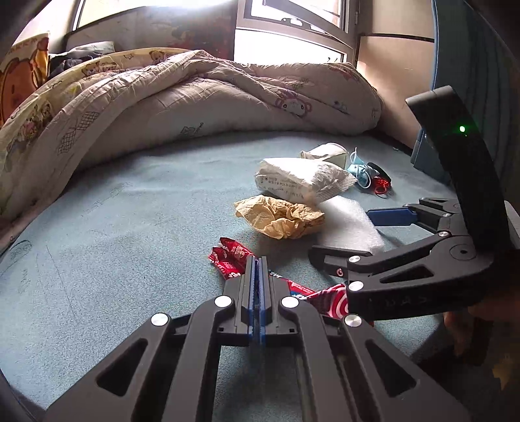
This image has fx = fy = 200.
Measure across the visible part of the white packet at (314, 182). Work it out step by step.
True size ≈ 9.5 cm
Edge pixels: (255, 176), (351, 186)
Size in the image = sqrt((351 - 255)^2 + (186 - 176)^2) = 97 px
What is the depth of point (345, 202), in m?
0.20
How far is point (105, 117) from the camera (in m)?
0.22
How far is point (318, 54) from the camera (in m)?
0.69
